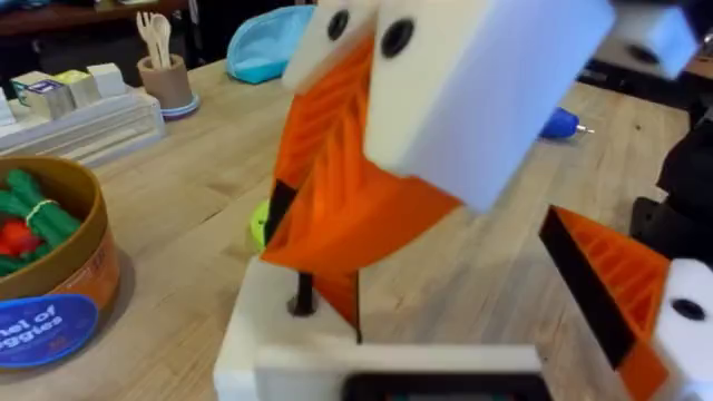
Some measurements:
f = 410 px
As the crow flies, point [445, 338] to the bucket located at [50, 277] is 28 centimetres.
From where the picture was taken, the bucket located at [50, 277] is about 24 centimetres away.
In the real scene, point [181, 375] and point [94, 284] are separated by 9 centimetres, point to point.
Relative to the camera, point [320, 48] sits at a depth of 15 centimetres.
